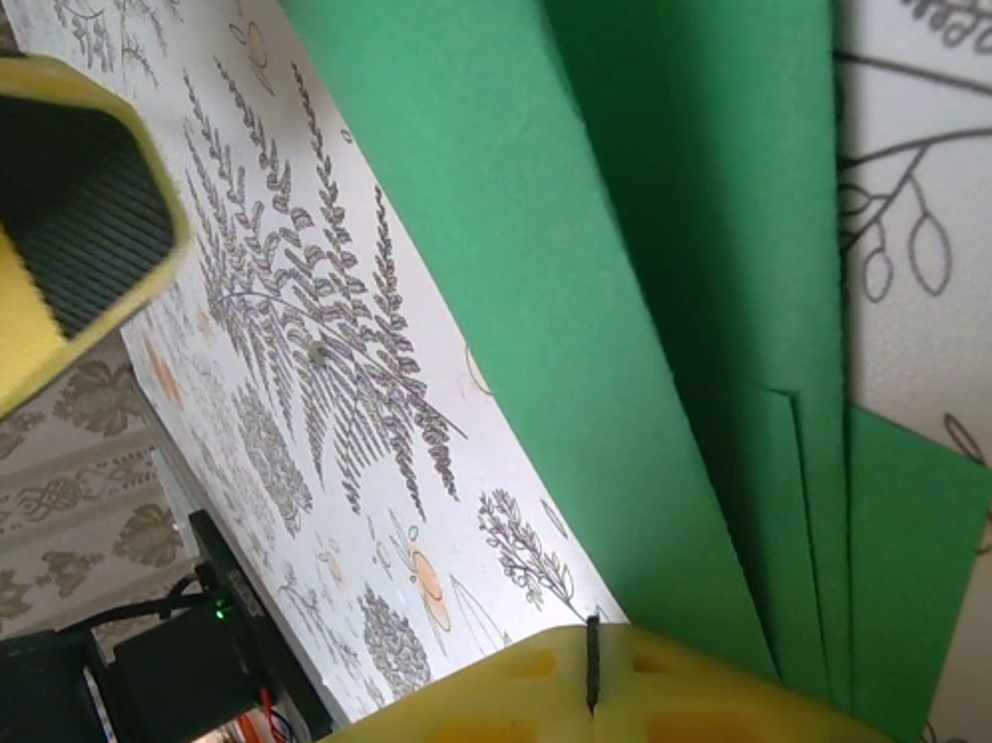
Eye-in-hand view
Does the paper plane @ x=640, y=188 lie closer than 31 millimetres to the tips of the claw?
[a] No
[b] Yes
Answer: a
